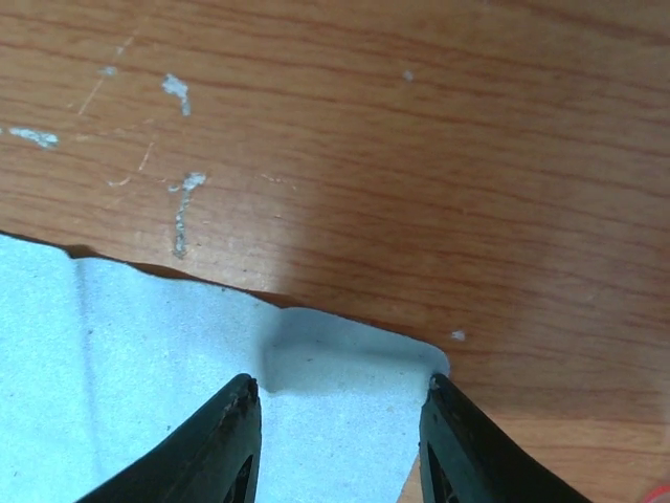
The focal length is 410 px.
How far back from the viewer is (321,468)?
4.40 inches

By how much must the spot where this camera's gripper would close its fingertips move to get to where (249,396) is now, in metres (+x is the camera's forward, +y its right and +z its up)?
(-0.006, -0.020, 0.000)

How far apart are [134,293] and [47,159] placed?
34 mm

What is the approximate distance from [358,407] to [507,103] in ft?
0.24

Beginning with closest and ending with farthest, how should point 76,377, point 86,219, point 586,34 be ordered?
point 586,34 → point 86,219 → point 76,377

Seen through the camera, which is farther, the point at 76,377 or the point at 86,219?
the point at 76,377

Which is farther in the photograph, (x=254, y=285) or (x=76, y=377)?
(x=76, y=377)

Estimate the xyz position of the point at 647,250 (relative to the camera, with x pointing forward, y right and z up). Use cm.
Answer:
(7.4, 5.7, 0.0)

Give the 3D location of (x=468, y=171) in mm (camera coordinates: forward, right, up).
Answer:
(74, 24, 14)

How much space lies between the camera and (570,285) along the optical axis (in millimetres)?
79

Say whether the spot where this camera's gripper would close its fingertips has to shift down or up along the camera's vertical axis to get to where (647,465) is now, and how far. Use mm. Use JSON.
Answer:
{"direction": "down", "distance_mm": 18}

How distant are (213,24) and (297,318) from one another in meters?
0.06

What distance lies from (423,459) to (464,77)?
0.279 ft

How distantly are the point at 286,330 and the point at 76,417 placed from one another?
76 millimetres

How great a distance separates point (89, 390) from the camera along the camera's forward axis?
113mm

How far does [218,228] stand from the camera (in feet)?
0.28

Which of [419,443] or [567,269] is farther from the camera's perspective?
[419,443]

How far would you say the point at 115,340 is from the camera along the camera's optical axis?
0.10 metres

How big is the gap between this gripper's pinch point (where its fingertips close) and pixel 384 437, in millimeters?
20

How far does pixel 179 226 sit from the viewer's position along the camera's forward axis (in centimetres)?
8.8

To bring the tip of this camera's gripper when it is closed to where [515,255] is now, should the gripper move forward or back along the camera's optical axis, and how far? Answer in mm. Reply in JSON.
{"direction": "back", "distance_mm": 17}

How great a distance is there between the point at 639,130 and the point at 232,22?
70 millimetres

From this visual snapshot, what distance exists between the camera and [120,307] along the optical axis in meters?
0.10

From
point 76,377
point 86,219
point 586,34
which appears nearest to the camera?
point 586,34

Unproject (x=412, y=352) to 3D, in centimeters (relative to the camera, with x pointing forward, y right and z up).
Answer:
(9.1, 1.7, -2.3)

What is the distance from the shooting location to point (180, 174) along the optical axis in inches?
3.25

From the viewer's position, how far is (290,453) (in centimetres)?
11.1
